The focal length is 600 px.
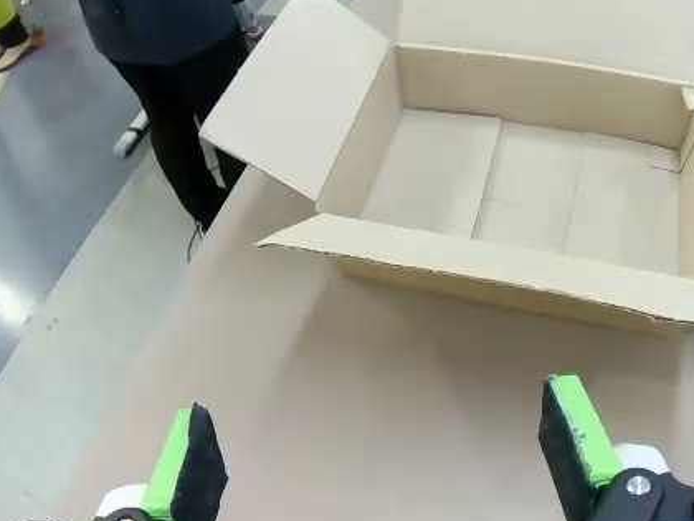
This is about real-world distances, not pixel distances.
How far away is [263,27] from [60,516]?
5.162 ft

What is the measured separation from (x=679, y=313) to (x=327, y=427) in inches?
12.24

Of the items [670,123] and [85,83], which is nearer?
[670,123]

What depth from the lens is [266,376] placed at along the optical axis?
0.555m

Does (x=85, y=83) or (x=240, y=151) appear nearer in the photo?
(x=240, y=151)

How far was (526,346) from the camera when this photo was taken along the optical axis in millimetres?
532

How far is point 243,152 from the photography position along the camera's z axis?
506 millimetres

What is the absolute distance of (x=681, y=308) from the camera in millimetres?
355

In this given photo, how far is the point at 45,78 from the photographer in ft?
8.173

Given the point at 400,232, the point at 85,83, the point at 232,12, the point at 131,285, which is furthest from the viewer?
the point at 85,83

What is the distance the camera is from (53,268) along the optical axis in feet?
6.032

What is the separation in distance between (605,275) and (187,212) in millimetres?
1632

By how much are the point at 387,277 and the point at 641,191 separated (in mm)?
300

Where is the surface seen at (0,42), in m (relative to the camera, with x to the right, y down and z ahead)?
(-1.732, -1.075, 2.502)

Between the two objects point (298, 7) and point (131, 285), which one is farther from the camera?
point (131, 285)

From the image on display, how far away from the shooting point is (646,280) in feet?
1.384

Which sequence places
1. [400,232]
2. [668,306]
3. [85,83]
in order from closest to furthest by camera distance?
[668,306]
[400,232]
[85,83]

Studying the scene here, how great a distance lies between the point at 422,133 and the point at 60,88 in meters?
2.285

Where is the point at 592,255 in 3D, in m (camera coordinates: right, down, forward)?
(0.248, -0.003, 0.571)

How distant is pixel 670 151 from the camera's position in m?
0.627

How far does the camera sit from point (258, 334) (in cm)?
58.1

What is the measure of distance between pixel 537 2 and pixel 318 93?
0.263 metres

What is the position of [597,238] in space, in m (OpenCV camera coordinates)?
(0.258, -0.020, 0.581)
